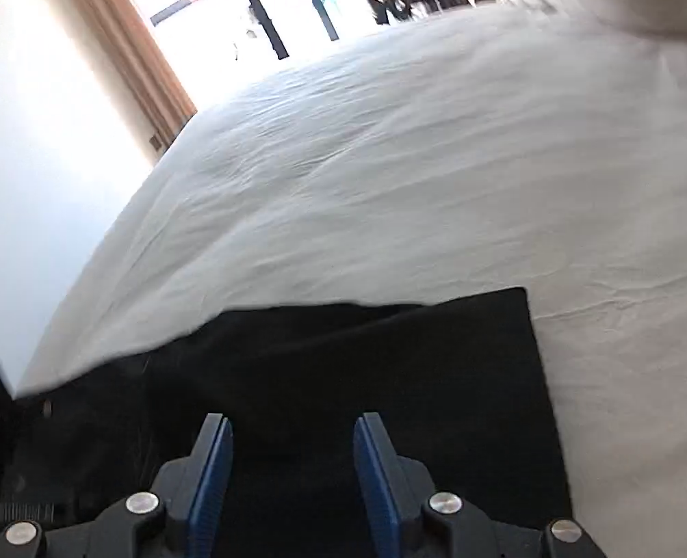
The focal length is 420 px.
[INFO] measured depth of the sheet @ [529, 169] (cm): 39.5
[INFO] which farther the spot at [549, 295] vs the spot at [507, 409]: spot at [549, 295]
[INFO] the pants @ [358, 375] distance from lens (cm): 25.9
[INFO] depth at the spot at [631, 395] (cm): 19.4
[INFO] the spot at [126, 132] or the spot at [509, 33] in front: spot at [509, 33]
